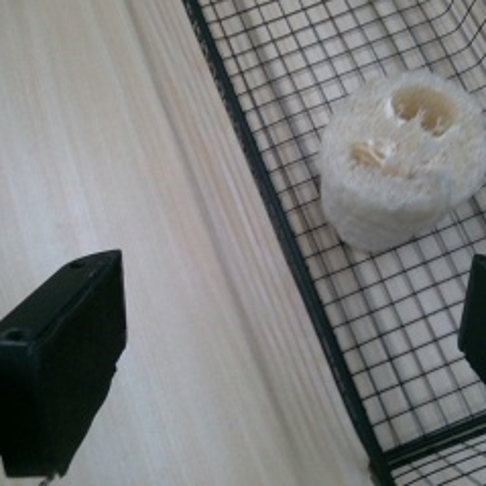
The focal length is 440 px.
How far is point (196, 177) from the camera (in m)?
0.253
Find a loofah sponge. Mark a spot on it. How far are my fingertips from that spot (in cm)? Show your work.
Where the fingertips would meet: pixel (284, 267), depth ≈ 11.2 cm
Loofah sponge: pixel (403, 153), depth ≈ 16.3 cm
Forward = object depth - fingertip depth = 16.3 - 11.2 = 5.1 cm
Right of the fingertips ≈ 4.8 cm
Down from the fingertips ≈ -3.9 cm
Straight-line distance = √(forward² + right² + down²) = √(5.1² + 4.8² + (-3.9)²) = 8.0 cm
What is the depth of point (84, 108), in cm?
26.6
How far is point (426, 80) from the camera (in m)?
0.170
